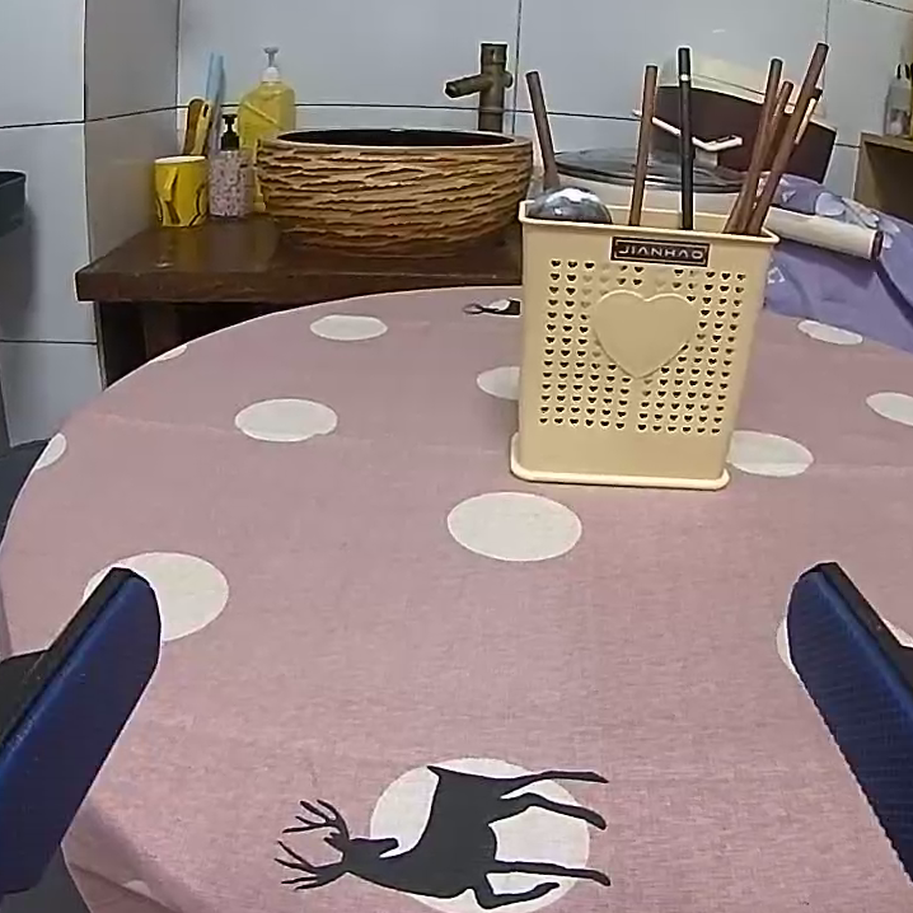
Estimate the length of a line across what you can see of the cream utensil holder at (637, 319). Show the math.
Physical size ≈ 12.9 cm
Edge pixels: (524, 344), (751, 354)
Apparent size = √((751 - 524)² + (354 - 344)²) = 227 px
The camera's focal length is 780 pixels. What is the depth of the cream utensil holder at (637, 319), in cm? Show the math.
Distance = focal length × physical size / apparent size = 780 × 12.9 / 227 = 44.3 cm
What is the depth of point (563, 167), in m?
0.976
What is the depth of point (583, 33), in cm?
128.7
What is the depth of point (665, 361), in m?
0.429
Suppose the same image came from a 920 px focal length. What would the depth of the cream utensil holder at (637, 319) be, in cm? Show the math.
Distance = focal length × physical size / apparent size = 920 × 12.9 / 227 = 52.3 cm
